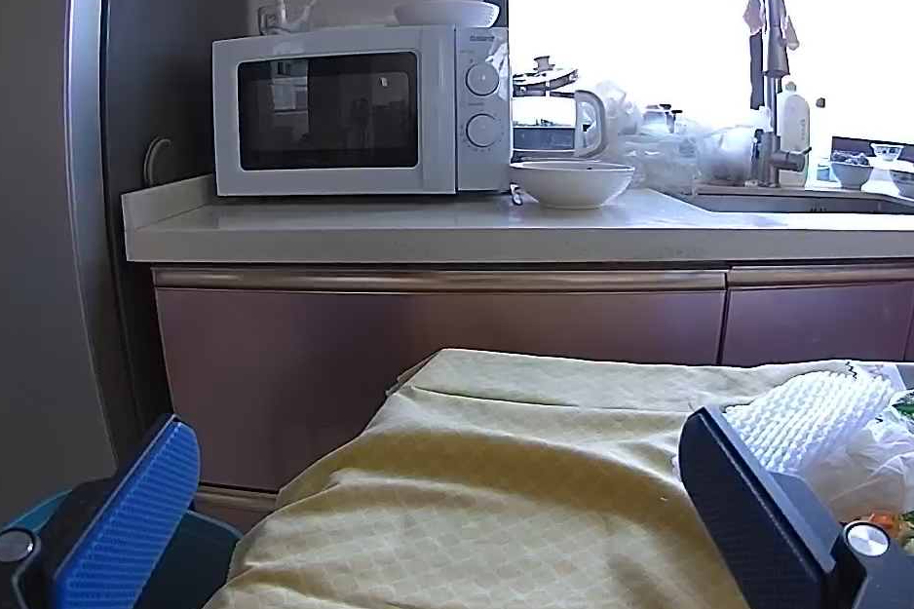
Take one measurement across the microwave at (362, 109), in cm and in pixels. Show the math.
True size ≈ 45.2 cm
Edges: (212, 111), (510, 109)
Size in pixels = sqrt((510 - 212)^2 + (111 - 109)^2) = 298 px
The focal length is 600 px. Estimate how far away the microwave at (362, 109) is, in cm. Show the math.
Depth = focal length * true size / size in pixels = 600 * 45.2 / 298 = 91.0 cm
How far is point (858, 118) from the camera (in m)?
1.304
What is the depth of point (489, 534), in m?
0.283
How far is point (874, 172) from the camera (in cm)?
113.5
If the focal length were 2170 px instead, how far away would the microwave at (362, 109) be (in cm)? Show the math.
Depth = focal length * true size / size in pixels = 2170 * 45.2 / 298 = 329.1 cm
